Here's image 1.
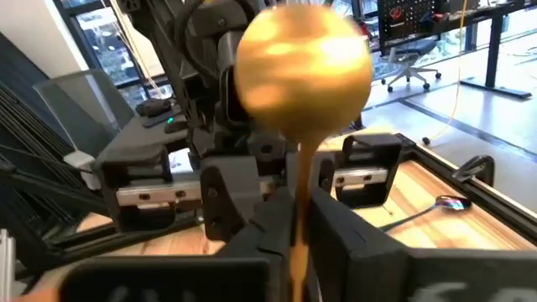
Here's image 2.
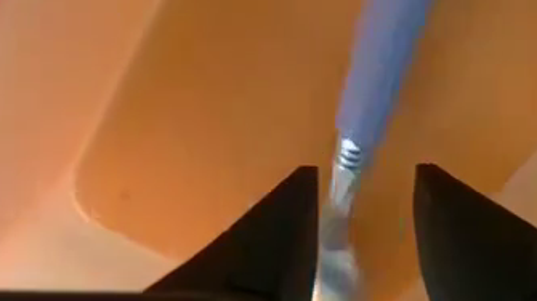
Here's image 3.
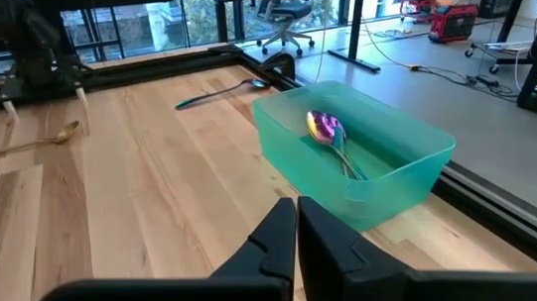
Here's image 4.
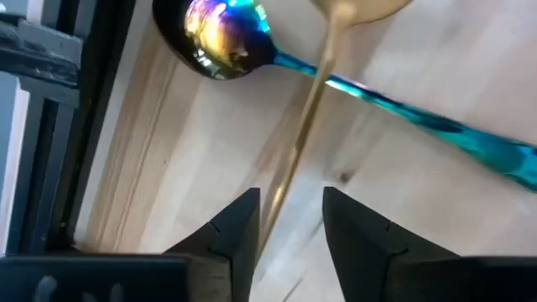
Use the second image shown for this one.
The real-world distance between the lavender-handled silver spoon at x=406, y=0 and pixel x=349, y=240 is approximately 75 millimetres.
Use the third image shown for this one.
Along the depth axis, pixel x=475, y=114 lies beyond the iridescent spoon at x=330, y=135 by 1949 millimetres.
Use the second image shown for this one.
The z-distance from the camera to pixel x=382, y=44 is 128 millimetres.
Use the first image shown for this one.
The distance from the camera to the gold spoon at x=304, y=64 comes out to 66 millimetres.
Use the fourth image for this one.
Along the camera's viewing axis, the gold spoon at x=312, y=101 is 106 millimetres out.
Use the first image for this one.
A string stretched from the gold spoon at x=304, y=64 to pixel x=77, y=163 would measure 1812 millimetres.
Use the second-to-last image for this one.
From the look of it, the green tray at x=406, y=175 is 267 millimetres from the camera.
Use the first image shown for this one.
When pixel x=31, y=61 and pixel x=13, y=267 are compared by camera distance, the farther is pixel x=31, y=61.
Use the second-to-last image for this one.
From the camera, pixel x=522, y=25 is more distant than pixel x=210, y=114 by 2807 millimetres.
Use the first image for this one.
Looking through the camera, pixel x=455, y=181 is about 427 millimetres away.
